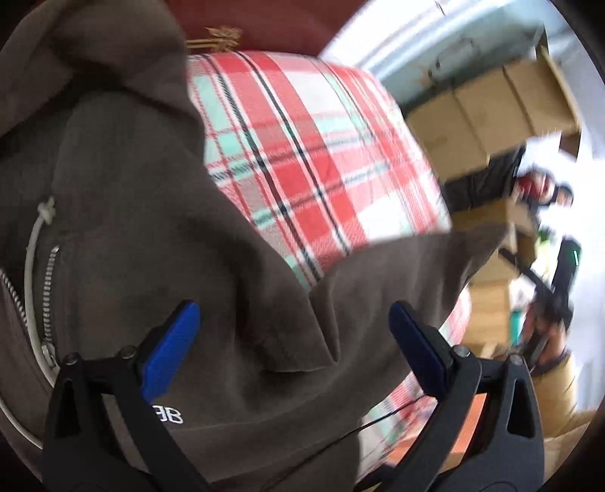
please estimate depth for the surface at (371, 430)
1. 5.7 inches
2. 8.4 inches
2. 8.4 inches
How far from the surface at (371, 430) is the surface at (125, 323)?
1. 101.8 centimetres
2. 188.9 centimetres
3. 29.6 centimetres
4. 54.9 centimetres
3. 29.6 centimetres
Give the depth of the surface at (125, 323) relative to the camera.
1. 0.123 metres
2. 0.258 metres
1. 0.123 metres
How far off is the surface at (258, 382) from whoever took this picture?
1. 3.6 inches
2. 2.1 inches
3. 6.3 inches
3. 6.3 inches
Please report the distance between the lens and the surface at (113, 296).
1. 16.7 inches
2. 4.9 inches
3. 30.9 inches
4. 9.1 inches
2. 4.9 inches
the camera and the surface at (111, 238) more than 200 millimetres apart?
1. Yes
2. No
2. No
